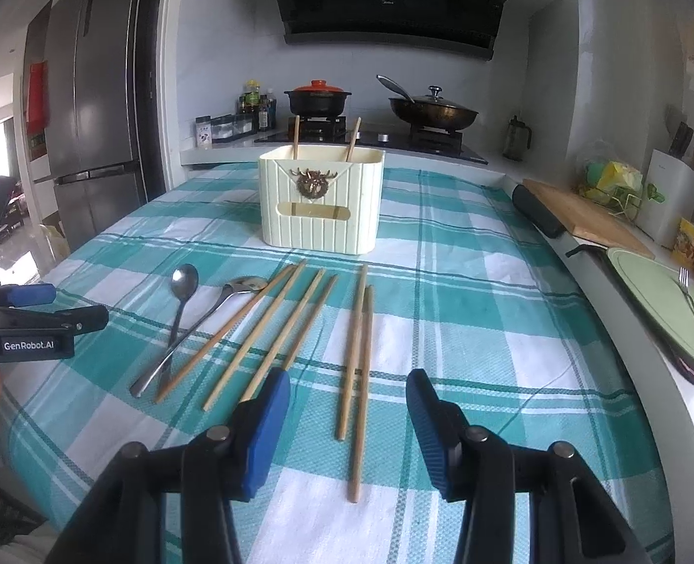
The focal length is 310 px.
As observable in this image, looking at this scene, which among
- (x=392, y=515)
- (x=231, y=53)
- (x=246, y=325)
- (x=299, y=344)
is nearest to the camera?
(x=392, y=515)

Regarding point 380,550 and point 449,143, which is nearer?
point 380,550

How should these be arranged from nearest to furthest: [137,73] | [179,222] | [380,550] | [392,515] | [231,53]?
[380,550] < [392,515] < [179,222] < [137,73] < [231,53]

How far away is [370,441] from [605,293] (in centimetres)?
33.8

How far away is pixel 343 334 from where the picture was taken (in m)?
0.283

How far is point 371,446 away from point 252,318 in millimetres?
172

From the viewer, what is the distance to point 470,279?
371 millimetres

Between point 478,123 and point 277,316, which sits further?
point 478,123

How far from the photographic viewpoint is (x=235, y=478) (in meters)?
0.062

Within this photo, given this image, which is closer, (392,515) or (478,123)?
(392,515)

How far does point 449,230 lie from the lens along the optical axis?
0.493 m

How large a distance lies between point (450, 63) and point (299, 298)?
1.293 m

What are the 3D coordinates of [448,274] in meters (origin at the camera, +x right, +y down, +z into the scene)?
(0.131, -0.010, 0.379)

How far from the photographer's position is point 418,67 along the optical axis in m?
1.060

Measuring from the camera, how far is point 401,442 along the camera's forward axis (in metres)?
0.191

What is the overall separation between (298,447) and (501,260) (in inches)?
15.03

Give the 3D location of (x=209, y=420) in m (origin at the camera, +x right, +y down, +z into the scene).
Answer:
(-0.102, 0.102, 0.193)

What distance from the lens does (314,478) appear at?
16.5cm

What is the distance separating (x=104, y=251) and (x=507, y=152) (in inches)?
54.68

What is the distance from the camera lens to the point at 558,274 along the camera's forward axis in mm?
392

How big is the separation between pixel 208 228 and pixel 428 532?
1.633 ft

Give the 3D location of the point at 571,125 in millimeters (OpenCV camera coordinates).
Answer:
(692, -495, 657)

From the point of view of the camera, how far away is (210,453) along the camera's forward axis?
2.54 inches
